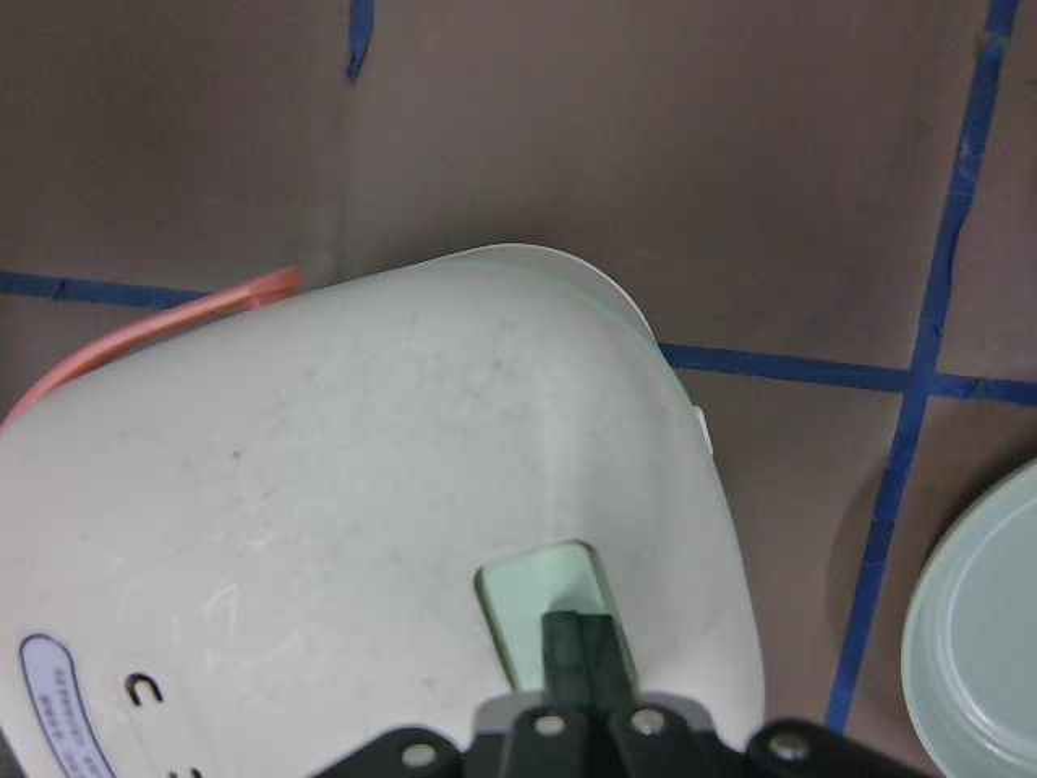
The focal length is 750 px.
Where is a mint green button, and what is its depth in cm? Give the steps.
Position in the image: (527, 605)
Endpoints: (492, 634), (608, 592)
Span in pixels = sqrt((608 - 492)^2 + (634 - 592)^2) = 123 px
Real span: about 2.6 cm
Depth = focal length * real span / span in pixels = 750 * 2.6 / 123 = 15.9 cm
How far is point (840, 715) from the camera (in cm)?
35.3
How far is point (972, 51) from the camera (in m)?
0.278
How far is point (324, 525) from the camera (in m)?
0.154
